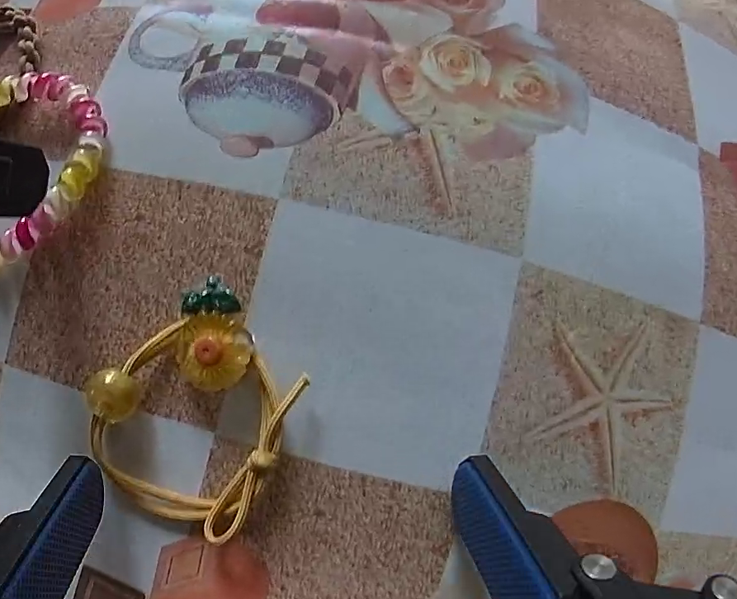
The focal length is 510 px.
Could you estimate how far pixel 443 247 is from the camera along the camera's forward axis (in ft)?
0.44

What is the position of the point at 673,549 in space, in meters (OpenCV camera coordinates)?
(0.100, 0.074, 0.124)

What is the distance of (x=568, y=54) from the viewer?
0.15m

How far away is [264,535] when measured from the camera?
11.5cm

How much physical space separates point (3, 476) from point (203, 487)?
0.06 m

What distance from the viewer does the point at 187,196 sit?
0.13m

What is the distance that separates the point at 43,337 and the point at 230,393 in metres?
0.06

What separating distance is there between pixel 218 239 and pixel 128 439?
58mm

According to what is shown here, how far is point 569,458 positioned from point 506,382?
0.094ft

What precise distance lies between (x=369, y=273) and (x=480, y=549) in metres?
0.07

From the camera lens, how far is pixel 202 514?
113 millimetres

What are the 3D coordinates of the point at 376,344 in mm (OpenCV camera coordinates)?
(2, 11, 127)

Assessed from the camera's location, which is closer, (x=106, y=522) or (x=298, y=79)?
(x=106, y=522)

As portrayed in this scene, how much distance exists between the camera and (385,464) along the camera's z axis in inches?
4.79

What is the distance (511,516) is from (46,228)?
0.14 metres

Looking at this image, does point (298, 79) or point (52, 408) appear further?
point (298, 79)

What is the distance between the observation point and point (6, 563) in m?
0.06

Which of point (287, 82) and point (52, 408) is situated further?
point (287, 82)

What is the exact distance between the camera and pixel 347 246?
0.429 ft

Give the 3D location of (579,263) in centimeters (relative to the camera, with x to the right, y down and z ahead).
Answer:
(6.1, -1.1, 13.6)

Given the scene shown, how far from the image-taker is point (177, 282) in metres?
0.12
